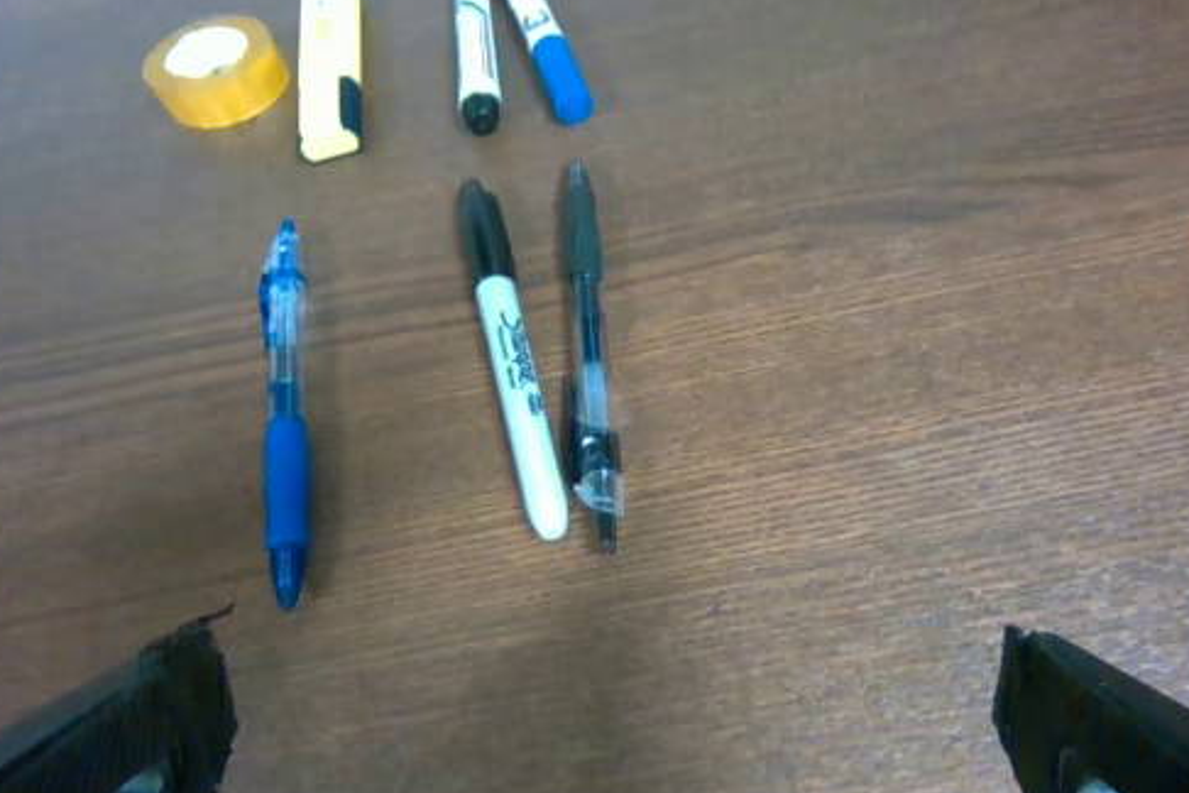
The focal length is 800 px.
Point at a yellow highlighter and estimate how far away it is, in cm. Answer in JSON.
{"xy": [331, 1], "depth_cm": 34.8}
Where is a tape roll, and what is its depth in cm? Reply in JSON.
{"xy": [218, 74], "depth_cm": 32.2}
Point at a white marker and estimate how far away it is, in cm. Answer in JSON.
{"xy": [485, 233], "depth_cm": 26.2}
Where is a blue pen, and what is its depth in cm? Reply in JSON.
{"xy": [282, 285], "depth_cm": 26.4}
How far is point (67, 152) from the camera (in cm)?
34.1
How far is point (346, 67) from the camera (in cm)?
32.2
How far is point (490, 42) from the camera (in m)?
0.316
